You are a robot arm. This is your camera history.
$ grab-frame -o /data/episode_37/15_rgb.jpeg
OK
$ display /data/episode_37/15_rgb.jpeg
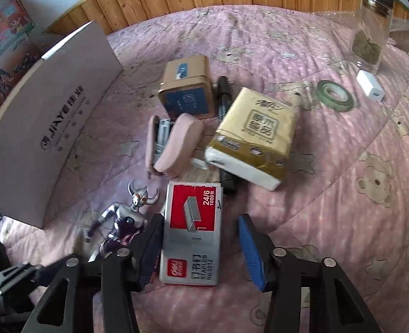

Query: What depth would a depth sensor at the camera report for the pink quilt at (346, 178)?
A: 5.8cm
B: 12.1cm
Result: B
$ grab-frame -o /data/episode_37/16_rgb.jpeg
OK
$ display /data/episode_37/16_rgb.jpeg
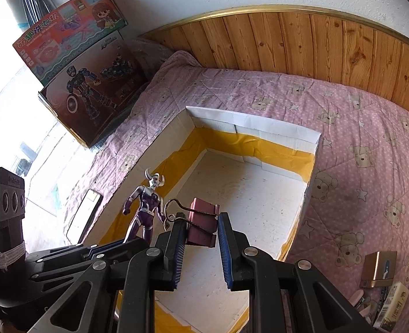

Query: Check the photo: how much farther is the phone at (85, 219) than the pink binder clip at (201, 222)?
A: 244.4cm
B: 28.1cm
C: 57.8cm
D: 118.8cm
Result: B
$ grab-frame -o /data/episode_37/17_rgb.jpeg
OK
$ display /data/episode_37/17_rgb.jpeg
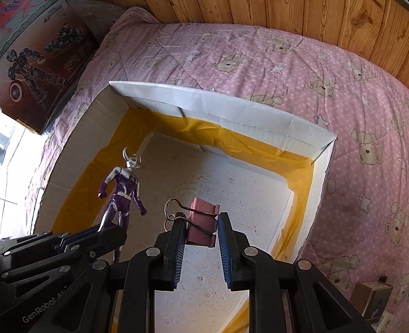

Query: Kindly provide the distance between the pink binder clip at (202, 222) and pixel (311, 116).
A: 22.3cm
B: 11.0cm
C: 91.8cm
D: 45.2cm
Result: A
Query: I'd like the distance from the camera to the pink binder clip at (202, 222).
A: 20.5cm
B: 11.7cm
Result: B
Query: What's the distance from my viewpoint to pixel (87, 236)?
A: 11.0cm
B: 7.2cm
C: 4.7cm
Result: A
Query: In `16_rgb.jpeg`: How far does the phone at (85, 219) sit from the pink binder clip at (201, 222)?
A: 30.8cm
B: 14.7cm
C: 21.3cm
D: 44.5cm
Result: D
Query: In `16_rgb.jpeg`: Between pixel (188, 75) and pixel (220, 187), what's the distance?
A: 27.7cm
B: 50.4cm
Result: B
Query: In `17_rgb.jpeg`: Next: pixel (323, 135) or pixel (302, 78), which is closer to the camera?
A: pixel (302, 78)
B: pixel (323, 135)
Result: B
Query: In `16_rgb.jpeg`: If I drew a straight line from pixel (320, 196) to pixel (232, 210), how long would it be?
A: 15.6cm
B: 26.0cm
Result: A
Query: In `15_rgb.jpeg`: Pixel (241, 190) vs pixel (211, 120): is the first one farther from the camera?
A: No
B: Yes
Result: A
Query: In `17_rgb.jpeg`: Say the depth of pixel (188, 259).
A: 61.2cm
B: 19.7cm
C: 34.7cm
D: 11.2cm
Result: B
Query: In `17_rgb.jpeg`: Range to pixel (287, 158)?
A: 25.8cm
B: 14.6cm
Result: B
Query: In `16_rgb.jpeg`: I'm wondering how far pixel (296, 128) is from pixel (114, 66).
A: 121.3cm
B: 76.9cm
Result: B
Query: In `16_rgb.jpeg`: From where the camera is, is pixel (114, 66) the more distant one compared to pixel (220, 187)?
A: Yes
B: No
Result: A
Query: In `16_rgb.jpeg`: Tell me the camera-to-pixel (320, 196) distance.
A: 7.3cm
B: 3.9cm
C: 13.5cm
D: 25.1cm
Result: D
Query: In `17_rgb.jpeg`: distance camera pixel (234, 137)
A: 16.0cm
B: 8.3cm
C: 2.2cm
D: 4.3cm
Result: A
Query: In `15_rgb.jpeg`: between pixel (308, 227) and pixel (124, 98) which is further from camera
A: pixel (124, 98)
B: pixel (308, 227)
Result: A
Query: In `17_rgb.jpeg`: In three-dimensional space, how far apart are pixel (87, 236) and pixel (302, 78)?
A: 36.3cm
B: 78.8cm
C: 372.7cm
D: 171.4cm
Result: A
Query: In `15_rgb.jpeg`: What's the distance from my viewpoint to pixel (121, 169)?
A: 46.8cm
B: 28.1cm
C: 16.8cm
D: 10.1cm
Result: C
